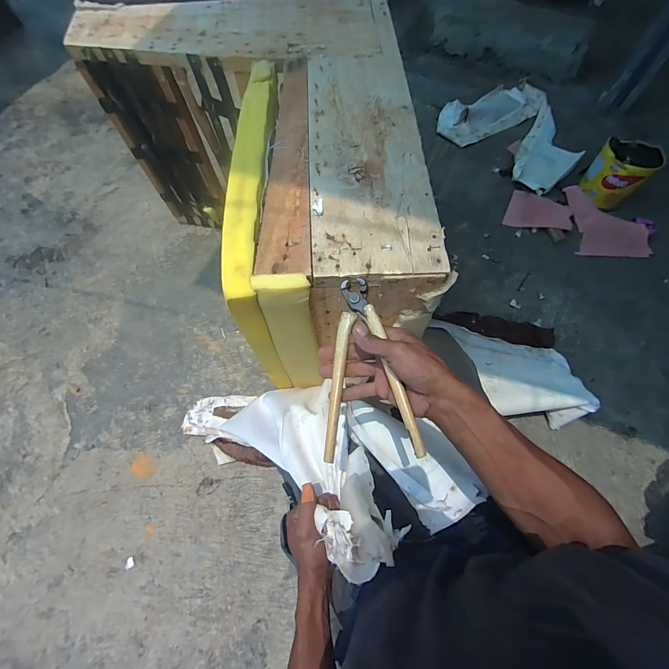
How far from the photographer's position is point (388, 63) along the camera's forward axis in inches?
24.34

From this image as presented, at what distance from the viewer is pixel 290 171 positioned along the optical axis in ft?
1.69

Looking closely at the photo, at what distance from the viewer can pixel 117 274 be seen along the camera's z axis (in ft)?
3.39

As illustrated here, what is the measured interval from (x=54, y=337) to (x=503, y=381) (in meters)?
1.19

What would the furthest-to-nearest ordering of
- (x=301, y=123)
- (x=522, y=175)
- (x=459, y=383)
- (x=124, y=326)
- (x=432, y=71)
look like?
(x=432, y=71)
(x=522, y=175)
(x=124, y=326)
(x=301, y=123)
(x=459, y=383)

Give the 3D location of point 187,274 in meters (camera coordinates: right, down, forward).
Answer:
(-0.441, -0.179, 1.034)

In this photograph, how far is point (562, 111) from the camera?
1.23 m

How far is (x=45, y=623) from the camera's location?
676 mm

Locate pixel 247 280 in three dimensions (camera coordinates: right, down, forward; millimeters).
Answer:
(-109, -67, 430)

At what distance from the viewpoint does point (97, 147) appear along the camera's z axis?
123.6 centimetres

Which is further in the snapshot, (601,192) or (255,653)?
(601,192)

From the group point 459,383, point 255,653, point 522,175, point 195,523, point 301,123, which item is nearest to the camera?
point 459,383

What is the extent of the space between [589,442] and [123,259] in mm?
1355

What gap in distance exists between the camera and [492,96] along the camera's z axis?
131.0 centimetres

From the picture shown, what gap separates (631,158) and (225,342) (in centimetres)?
131.2

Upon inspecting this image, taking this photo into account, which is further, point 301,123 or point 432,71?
point 432,71

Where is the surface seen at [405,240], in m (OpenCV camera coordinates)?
(0.093, -0.124, 0.452)

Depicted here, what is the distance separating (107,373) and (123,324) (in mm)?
147

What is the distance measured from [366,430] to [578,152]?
123.9cm

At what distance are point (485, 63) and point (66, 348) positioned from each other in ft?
5.81

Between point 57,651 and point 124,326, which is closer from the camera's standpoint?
point 57,651

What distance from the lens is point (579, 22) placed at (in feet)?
3.85

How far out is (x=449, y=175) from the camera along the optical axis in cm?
118.3
